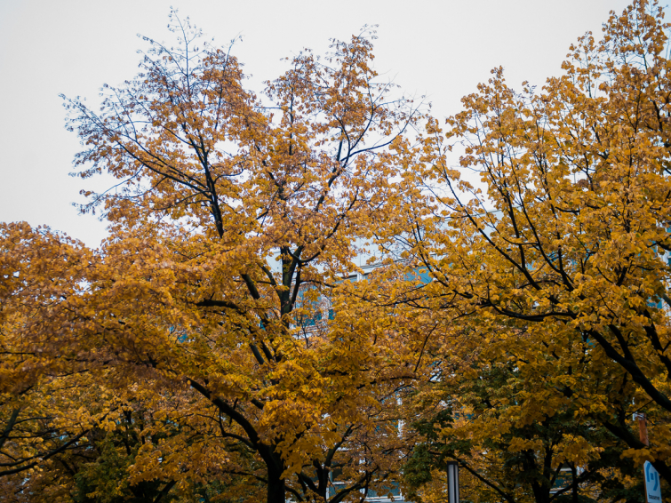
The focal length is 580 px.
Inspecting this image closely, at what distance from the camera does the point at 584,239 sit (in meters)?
8.94

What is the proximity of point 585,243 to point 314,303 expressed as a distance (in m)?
8.15

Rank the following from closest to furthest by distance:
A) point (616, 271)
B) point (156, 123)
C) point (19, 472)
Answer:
point (616, 271)
point (156, 123)
point (19, 472)

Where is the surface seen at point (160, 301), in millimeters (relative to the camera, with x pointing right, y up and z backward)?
(-2654, -761, -8798)

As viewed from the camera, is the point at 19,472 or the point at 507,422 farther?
the point at 19,472

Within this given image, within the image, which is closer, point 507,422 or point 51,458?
point 507,422

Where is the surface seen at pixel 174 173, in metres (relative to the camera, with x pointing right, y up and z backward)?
(-3.68, 1.78, -13.27)

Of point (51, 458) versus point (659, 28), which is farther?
point (51, 458)

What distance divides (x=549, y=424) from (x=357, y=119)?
8.72 metres

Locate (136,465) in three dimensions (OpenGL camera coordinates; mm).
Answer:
(-4313, -4628, -12562)

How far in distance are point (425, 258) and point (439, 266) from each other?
0.31 metres

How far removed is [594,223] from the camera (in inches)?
336

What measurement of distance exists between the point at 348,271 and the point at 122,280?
20.7 feet

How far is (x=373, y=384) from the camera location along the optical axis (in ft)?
38.1

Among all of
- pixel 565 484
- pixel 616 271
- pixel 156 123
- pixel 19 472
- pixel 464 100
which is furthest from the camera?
pixel 565 484

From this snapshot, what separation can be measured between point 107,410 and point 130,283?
975 cm

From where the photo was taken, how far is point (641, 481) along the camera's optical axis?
12.7 metres

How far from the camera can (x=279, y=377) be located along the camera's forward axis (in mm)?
10255

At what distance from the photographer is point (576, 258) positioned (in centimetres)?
991

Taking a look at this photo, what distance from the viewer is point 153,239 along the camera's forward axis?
11.0 metres

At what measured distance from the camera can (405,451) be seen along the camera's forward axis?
1772 centimetres

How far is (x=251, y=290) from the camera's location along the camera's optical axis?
495 inches

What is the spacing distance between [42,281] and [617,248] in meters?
8.06
